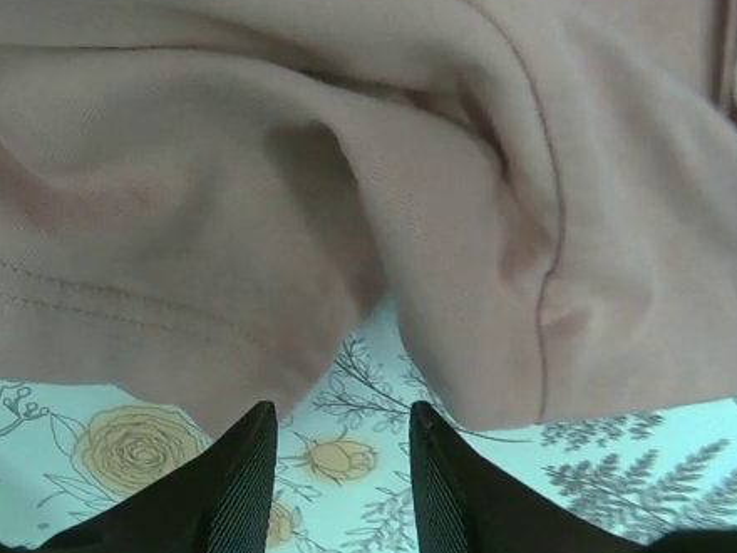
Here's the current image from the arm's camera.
the depth at the spot at pixel (66, 218)? In mm, please. -> about 128 millimeters
What is the depth value of the spot at pixel (572, 91)? In mm, please. -> about 120 millimeters
Can you tell if the spot at pixel (159, 185) is more than 300 millimeters away from the camera? -> no
Tell me how far into the scene the spot at pixel (357, 69) sits, measured from the camera. In mm, please. -> about 117 millimeters
